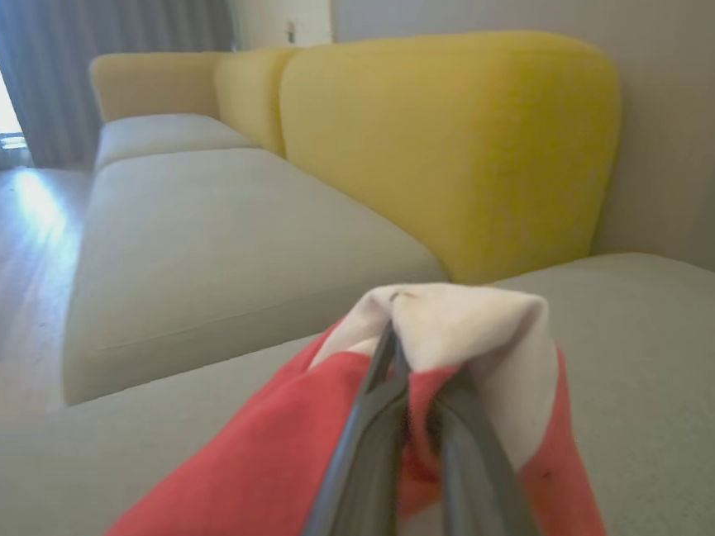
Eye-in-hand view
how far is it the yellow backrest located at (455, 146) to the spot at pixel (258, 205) The estimated distance from the spot at pixel (258, 205) to the yellow backrest located at (455, 146) is 42.5 cm.
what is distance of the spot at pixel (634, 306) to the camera From the viewpoint of this photo, the spot at pixel (634, 306) is 43.7 cm away.
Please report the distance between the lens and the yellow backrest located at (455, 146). The camera is separated from the yellow backrest located at (455, 146) by 67.0 cm.
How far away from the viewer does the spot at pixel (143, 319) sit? Looking through the camera, the spot at pixel (143, 319) is about 54.1 cm away.
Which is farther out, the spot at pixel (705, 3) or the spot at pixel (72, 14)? Of the spot at pixel (705, 3) and the spot at pixel (72, 14), the camera is farther from the spot at pixel (72, 14).
